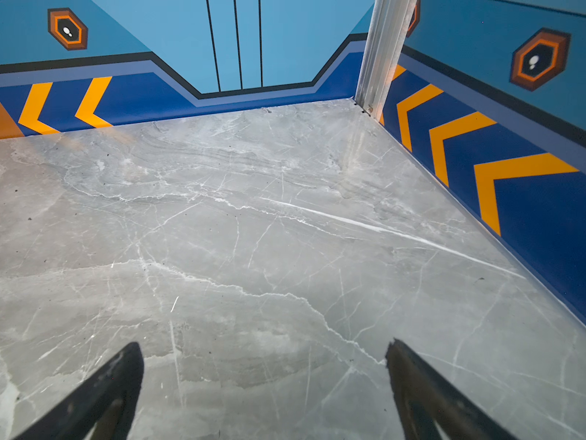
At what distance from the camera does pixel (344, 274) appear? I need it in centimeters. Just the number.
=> 21.1
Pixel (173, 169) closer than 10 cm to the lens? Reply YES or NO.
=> NO
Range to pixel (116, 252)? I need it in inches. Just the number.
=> 8.1
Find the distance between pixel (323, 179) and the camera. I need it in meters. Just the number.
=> 0.288
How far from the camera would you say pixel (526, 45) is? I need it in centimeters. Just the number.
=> 25.6
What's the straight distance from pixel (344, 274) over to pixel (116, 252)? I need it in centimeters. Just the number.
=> 20.1
